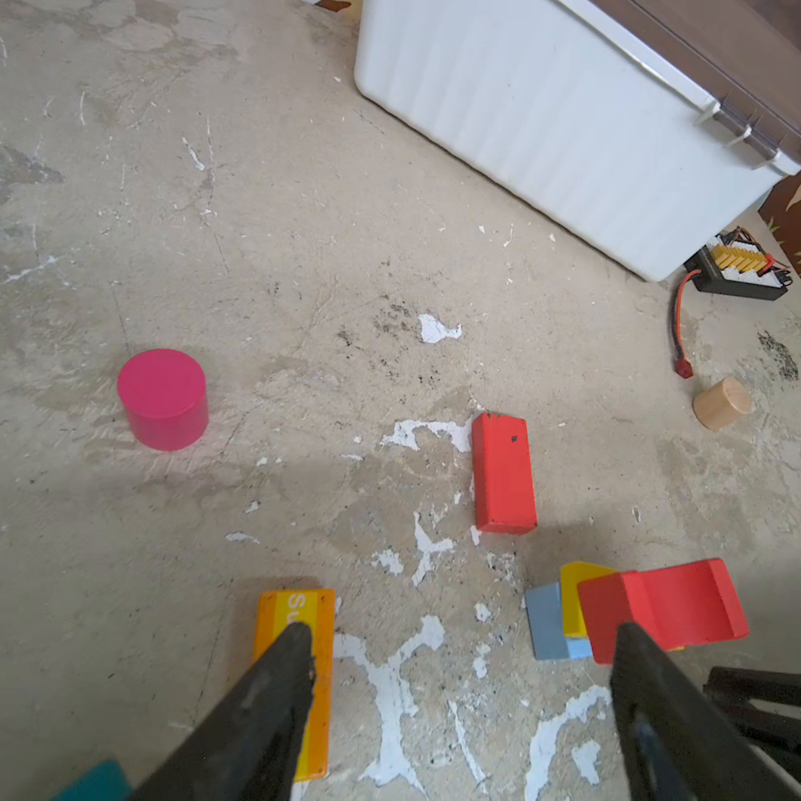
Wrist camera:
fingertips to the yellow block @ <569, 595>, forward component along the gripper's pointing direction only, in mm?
79 millimeters
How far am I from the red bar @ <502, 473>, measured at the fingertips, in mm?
150 millimeters
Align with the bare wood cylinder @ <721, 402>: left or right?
right
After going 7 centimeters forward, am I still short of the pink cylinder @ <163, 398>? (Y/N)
Y
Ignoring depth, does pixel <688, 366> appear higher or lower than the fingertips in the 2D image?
higher
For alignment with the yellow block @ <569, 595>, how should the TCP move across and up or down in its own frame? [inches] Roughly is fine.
right: 2 inches, down: 3 inches
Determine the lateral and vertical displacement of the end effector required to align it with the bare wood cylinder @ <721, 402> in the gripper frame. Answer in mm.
right: 199 millimeters, down: 69 millimeters
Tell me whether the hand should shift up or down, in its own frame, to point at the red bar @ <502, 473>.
down
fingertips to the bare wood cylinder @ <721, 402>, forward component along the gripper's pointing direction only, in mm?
238 millimeters
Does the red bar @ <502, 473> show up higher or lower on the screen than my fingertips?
higher
